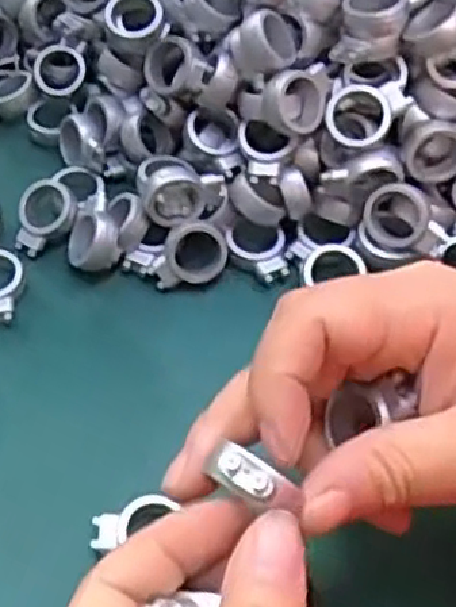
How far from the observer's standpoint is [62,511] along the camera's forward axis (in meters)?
0.309

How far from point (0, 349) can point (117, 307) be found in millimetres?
52

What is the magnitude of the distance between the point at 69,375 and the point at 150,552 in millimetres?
132

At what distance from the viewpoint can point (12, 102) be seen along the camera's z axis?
40.8 cm

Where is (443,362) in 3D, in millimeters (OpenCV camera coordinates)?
(57, 15, 242)

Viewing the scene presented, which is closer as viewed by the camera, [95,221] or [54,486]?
[54,486]

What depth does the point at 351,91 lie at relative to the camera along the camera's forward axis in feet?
1.155

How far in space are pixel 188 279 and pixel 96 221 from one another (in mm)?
46

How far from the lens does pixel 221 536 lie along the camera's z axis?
0.751 feet

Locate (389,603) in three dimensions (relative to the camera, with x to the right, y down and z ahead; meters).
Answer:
(0.052, 0.099, 0.308)

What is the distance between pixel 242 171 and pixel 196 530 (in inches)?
7.14

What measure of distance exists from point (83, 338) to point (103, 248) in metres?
0.039

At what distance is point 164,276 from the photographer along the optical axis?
36.2 centimetres

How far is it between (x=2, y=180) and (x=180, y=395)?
135 millimetres

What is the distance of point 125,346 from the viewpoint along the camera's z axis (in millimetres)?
351

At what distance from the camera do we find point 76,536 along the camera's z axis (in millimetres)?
304

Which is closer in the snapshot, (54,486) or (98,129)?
(54,486)

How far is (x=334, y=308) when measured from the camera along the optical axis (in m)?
0.235

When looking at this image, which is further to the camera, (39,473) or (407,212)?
(407,212)

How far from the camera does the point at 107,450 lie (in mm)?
325

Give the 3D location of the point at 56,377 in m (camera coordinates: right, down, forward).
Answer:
(-0.069, 0.030, 0.342)
